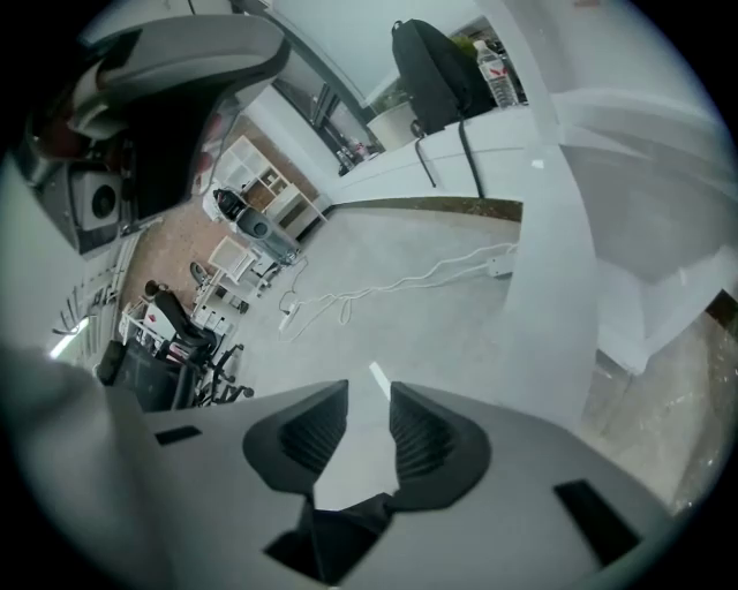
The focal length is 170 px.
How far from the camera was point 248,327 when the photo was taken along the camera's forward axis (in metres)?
1.80

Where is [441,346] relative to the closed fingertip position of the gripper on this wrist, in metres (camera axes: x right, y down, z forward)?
(0.209, 0.091, 0.371)

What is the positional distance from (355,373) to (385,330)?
19.4 centimetres

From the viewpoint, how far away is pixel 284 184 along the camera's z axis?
2.26 meters

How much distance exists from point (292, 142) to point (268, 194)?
0.96m

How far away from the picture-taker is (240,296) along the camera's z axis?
241.7 cm

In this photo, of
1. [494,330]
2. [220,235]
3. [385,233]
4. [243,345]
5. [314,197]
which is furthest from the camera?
[314,197]

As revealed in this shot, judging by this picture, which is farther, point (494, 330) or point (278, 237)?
point (278, 237)

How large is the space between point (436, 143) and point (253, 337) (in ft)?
6.60

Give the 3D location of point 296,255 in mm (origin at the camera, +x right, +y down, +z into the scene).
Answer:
(-1016, -566, 2214)

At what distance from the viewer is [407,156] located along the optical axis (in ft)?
2.36

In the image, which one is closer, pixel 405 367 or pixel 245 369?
pixel 405 367

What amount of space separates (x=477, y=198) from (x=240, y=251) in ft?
8.45

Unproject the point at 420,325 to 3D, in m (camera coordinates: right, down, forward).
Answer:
(0.160, 0.095, 0.559)

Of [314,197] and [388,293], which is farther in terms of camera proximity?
[314,197]

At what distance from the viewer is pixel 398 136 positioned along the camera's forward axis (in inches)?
26.83

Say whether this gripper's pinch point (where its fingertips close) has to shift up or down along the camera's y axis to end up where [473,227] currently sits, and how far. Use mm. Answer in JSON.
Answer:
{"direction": "up", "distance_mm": 354}

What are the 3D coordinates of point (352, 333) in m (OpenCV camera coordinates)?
(-0.083, 0.156, 0.725)

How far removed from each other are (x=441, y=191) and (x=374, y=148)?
0.90 m

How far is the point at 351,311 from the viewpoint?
81.8cm

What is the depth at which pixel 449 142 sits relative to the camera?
1.630 feet

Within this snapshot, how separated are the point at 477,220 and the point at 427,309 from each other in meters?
0.48

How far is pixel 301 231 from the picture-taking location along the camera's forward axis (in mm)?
2752

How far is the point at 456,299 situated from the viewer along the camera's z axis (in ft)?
1.75

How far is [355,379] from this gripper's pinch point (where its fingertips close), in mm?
535

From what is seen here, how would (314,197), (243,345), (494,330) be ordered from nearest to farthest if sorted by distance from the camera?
1. (494,330)
2. (243,345)
3. (314,197)

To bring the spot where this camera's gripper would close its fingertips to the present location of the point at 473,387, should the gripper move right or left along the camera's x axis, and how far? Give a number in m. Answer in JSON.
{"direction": "right", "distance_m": 0.256}
